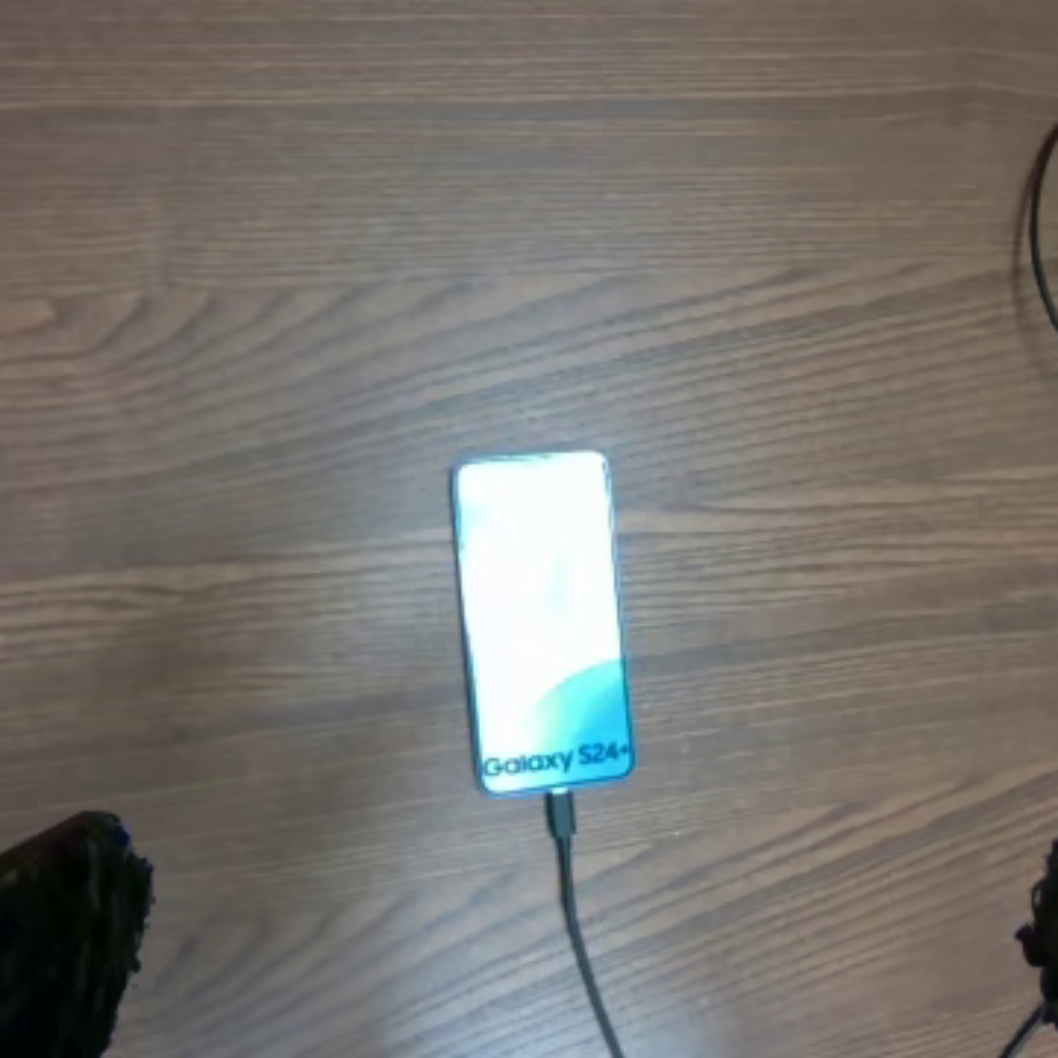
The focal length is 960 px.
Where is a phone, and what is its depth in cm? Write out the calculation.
Position in the image: (533, 509)
Edges: (528, 458), (556, 788)
Size in the image = sqrt((556 - 528)**2 + (788 - 458)**2) = 331 px
Physical size ~ 15.7 cm
Distance from the camera = focal length * physical size / size in the image = 960 * 15.7 / 331 = 45.5 cm
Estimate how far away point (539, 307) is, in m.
0.472
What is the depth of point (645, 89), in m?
0.494
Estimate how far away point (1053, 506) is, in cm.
53.5
